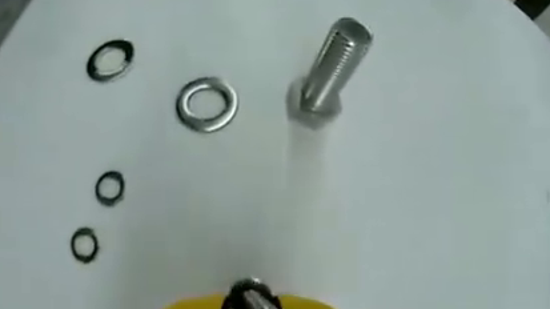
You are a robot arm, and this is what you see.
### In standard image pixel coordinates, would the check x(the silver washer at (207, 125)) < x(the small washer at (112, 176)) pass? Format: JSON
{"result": "no"}

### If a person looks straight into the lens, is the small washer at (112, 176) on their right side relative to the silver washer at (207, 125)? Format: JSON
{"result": "yes"}

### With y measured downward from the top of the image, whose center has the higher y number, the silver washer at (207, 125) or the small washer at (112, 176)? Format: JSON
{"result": "the small washer"}

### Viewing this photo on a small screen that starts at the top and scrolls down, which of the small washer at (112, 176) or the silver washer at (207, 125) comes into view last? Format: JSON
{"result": "the small washer"}

